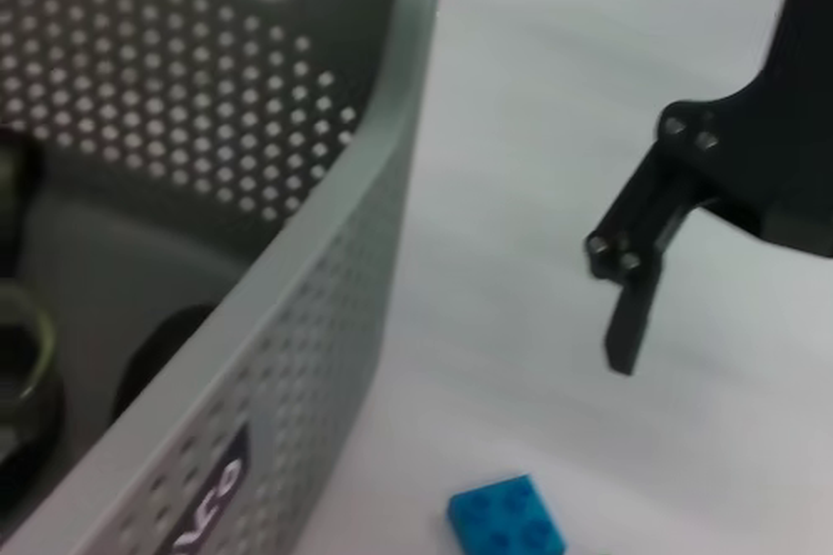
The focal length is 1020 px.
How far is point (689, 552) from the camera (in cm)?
36.1
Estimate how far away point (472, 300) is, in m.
0.439
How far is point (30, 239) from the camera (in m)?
0.410
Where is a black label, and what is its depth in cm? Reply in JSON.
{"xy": [184, 537], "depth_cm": 21.9}
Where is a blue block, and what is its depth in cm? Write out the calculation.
Pixel: (507, 534)
Endpoints: (461, 544), (548, 515)
Size in pixels = sqrt((548 - 461)**2 + (544 - 515)**2) = 92 px
Real size ~ 3.1 cm
Depth = focal length * real size / size in pixels = 1020 * 3.1 / 92 = 34.4 cm
